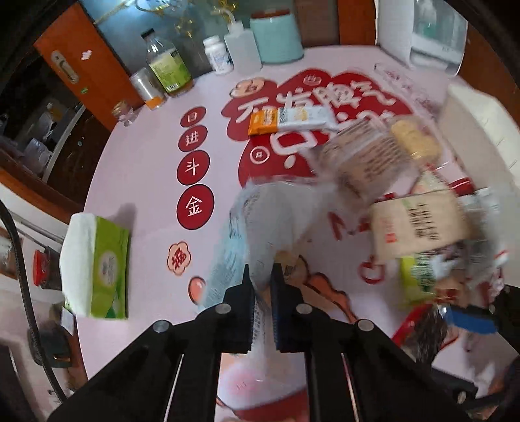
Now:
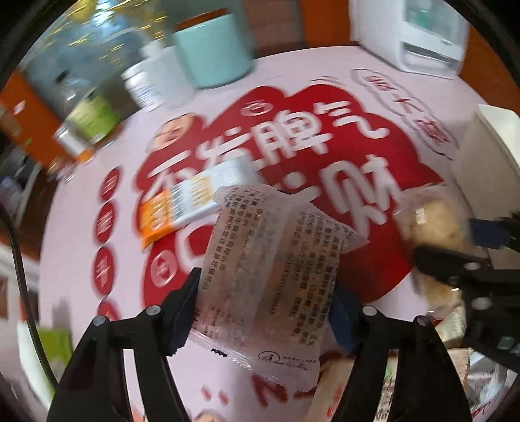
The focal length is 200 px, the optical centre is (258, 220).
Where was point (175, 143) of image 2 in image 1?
[256, 93]
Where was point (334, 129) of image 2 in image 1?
[363, 97]
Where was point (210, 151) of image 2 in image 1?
[285, 99]
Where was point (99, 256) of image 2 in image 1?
[189, 158]
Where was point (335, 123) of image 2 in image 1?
[363, 94]
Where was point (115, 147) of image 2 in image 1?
[189, 96]
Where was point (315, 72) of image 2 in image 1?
[348, 63]
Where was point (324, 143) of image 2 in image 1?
[357, 102]
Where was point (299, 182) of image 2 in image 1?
[345, 117]
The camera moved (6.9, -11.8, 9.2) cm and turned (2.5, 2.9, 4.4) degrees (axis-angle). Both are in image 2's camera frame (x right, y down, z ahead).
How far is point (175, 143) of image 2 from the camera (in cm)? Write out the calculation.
Match in image 1: (256, 93)
Lens distortion: too large to triangulate
Depth ≈ 23.4 cm
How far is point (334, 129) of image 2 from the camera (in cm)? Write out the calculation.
Match in image 1: (363, 97)
Lens distortion: too large to triangulate
Depth ≈ 18.9 cm
